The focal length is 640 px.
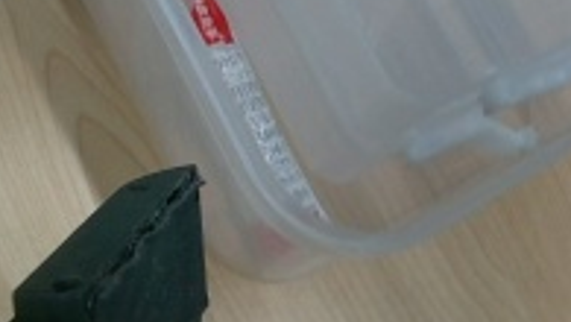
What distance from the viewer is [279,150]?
255mm

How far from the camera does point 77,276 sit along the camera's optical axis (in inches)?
2.75

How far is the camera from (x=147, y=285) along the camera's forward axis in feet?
0.26

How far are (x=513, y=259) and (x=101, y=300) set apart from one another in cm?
24.9

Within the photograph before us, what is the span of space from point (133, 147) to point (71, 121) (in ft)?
0.08

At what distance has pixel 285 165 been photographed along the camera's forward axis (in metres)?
0.25

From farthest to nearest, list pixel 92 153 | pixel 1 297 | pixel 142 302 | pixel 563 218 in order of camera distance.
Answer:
pixel 563 218 > pixel 92 153 > pixel 1 297 > pixel 142 302

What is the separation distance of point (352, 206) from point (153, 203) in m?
0.19

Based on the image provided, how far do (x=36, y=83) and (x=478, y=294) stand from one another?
19.8 centimetres

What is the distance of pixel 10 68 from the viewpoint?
0.25m

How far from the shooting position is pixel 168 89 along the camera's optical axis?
0.26 meters

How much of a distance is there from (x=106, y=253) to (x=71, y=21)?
0.21 meters

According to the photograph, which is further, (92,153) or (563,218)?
(563,218)

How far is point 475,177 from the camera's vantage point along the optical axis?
290 mm

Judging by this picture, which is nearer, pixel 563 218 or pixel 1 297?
pixel 1 297

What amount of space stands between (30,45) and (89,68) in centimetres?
2.2

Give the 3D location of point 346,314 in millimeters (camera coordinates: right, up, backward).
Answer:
(25, -62, -254)

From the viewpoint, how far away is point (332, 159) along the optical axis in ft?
0.87

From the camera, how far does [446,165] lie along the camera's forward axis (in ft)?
0.94

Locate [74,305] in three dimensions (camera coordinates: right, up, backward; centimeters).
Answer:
(-2.1, -1.4, -6.6)

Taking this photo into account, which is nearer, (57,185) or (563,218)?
(57,185)

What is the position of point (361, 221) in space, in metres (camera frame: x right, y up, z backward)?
(0.033, -0.025, -0.268)

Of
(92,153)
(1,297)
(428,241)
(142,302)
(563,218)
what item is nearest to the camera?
(142,302)
